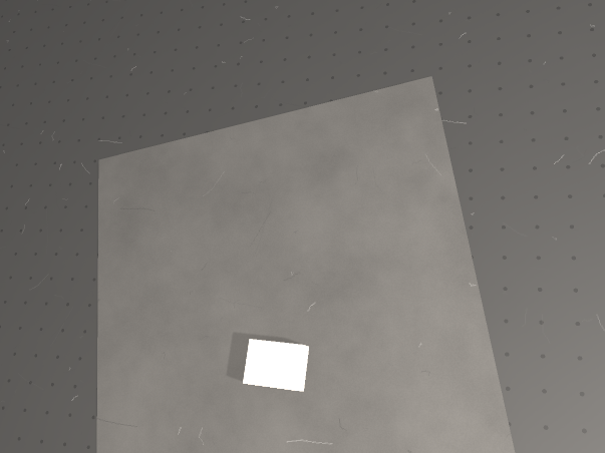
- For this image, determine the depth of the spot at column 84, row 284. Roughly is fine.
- 426 millimetres
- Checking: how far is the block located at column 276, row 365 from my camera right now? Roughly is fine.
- 353 millimetres
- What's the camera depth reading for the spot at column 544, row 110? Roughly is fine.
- 368 millimetres
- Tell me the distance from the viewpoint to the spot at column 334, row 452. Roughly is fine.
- 342 millimetres
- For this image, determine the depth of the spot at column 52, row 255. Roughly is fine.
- 442 millimetres
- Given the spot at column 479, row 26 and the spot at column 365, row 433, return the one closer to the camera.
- The spot at column 365, row 433
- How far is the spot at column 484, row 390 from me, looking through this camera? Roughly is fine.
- 330 millimetres
